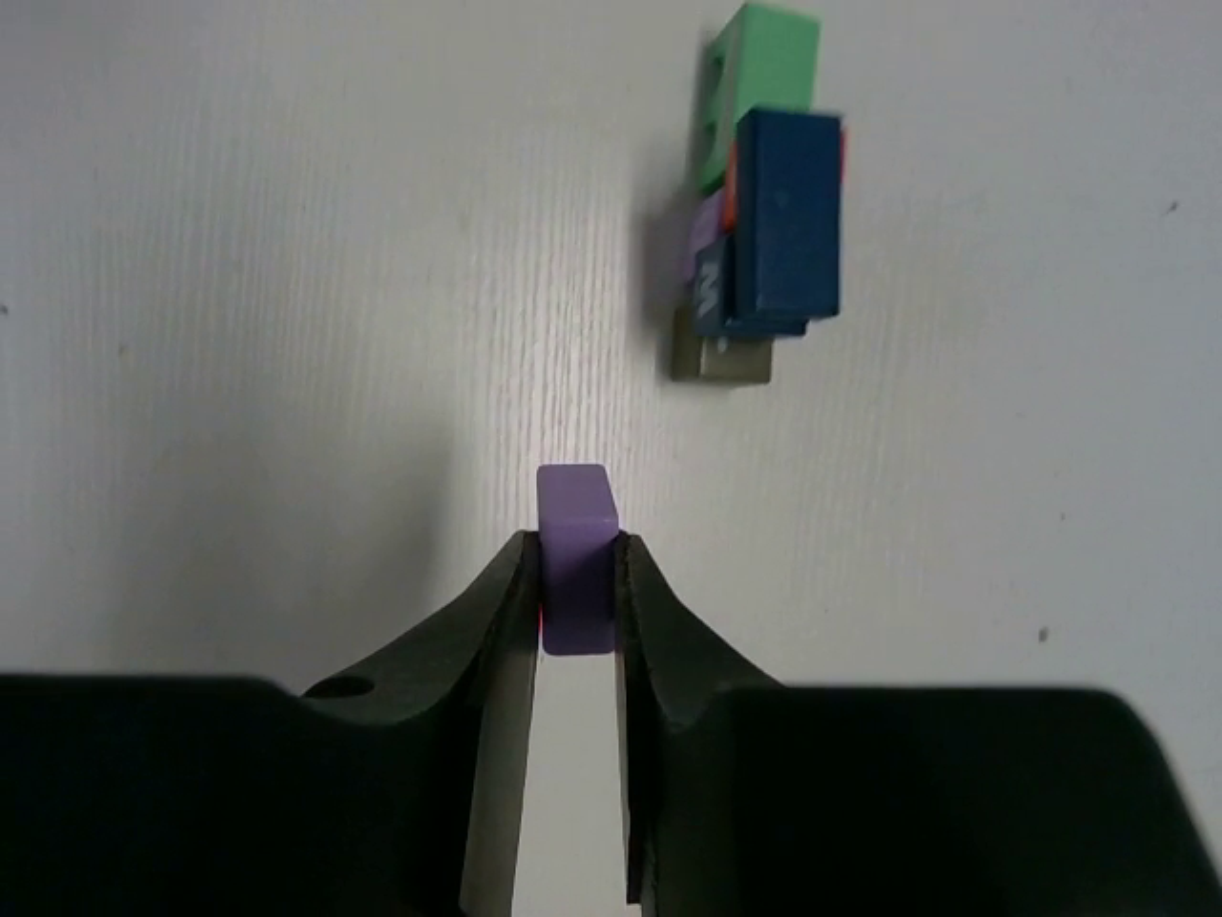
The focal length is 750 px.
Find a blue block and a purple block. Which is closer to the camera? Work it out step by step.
Blue block: pixel (787, 230), depth ≈ 21.8 cm
Purple block: pixel (579, 520), depth ≈ 13.9 cm
Comparison: 13.9 < 21.8
Closer to the camera: purple block
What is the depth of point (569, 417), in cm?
28.0
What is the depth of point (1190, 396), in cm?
35.2
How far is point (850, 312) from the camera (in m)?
0.305
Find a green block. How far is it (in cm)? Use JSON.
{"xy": [766, 56], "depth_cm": 26.1}
